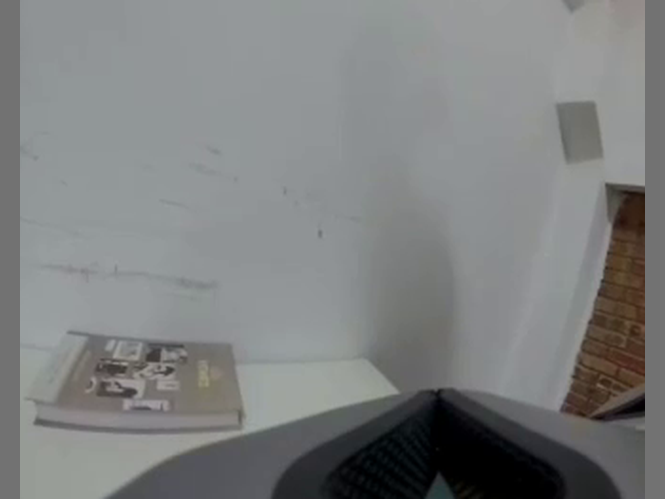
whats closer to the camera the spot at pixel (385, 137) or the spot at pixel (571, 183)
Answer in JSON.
{"value": "spot at pixel (385, 137)"}
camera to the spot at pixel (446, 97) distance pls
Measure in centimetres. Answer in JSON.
{"value_cm": 54.8}
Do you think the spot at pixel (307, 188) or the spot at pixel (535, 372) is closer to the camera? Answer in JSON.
{"value": "spot at pixel (307, 188)"}
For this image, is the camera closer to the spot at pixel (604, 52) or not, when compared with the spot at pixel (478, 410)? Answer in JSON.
{"value": false}
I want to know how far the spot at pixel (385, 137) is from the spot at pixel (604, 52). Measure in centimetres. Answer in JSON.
{"value_cm": 87.1}
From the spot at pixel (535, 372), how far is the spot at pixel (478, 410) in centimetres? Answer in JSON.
{"value_cm": 101.0}
